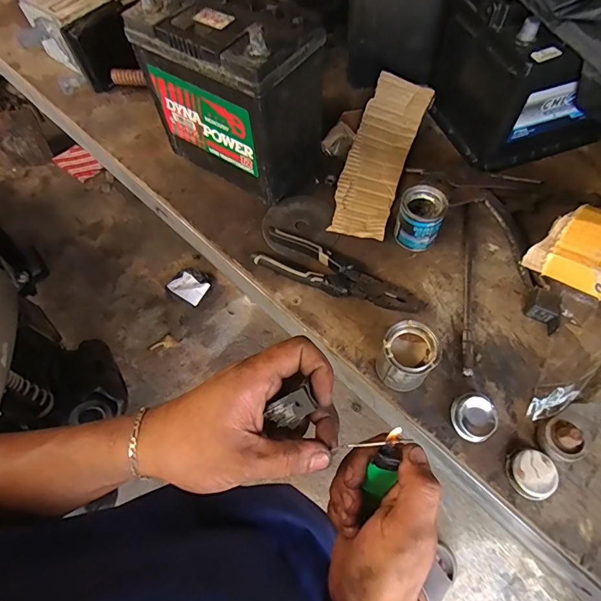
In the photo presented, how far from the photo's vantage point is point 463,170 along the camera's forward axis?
557mm

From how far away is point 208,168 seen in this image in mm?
578

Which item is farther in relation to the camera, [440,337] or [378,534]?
[440,337]

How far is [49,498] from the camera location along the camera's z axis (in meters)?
0.292

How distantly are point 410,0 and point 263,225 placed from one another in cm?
38.7

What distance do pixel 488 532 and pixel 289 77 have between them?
1355mm

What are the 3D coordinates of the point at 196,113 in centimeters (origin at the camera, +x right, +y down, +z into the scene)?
(-13.0, -23.4, 49.6)

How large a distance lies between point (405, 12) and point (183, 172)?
0.402 m

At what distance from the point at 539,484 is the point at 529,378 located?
4.22 inches

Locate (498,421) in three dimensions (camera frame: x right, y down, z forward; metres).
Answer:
(0.204, 0.123, 0.419)

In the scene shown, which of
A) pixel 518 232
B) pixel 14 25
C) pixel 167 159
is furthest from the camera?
pixel 14 25

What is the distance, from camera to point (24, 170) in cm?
198.4

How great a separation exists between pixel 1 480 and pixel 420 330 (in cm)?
36.0

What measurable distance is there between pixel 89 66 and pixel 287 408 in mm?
692

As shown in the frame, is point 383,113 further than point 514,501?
Yes

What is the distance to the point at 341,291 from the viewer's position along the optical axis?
0.476m

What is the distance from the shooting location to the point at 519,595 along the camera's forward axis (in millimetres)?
1164

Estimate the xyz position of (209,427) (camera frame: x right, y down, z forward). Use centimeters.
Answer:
(-5.6, 7.8, 25.2)

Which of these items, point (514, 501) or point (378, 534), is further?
point (514, 501)

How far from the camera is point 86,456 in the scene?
27.2 centimetres

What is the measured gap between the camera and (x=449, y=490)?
1247mm

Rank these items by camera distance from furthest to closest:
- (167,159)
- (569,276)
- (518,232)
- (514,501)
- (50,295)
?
1. (50,295)
2. (167,159)
3. (518,232)
4. (569,276)
5. (514,501)

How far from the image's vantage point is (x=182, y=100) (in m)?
0.489
